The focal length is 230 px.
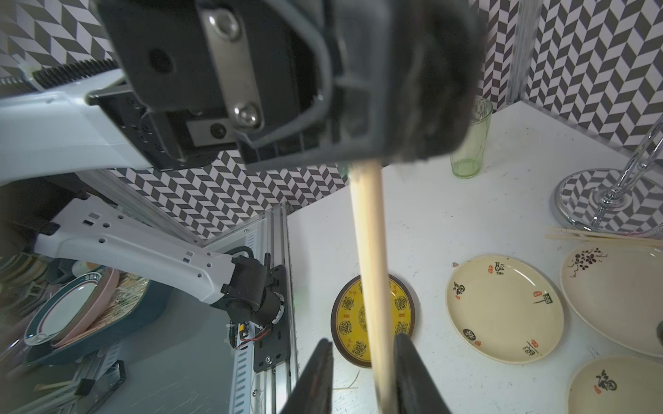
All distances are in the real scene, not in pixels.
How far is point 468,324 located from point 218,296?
39.1 centimetres

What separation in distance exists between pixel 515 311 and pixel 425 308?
0.426 ft

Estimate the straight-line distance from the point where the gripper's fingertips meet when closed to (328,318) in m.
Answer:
0.37

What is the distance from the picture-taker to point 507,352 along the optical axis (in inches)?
12.74

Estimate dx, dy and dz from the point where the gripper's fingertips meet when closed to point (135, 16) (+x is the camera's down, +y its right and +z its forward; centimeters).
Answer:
(-10.5, -6.2, -2.8)

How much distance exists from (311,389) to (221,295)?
355 millimetres

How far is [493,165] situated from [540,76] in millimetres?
240

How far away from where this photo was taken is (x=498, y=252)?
413mm

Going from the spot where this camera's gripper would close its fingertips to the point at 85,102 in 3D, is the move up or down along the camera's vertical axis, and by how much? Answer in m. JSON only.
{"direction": "up", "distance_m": 0.118}

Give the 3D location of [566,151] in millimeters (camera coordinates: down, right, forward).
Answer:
(-129, 467, 494)

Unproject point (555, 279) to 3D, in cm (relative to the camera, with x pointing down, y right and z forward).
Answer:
(9.3, 32.4, 36.2)

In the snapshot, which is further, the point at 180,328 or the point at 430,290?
the point at 180,328

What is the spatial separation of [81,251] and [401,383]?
38.5 centimetres

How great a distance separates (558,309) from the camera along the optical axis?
32.9cm

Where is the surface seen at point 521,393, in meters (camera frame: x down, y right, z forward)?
(0.215, 0.224, 0.298)

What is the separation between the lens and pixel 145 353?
0.53m

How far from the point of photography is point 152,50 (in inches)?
2.80

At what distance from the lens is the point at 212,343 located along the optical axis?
0.49 m

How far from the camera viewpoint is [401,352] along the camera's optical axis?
80mm

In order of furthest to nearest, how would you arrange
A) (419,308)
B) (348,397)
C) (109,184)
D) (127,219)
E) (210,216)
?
(210,216) → (109,184) → (419,308) → (348,397) → (127,219)

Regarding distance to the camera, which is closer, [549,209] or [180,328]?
[549,209]

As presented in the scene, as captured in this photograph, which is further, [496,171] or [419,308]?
[496,171]

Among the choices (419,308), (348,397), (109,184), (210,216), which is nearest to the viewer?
(348,397)

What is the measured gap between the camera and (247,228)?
2.204 ft

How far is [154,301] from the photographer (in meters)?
0.56

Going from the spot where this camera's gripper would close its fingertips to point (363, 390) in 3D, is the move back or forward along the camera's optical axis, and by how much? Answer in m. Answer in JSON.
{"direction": "forward", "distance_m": 0.258}

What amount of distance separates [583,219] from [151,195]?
35.43 inches
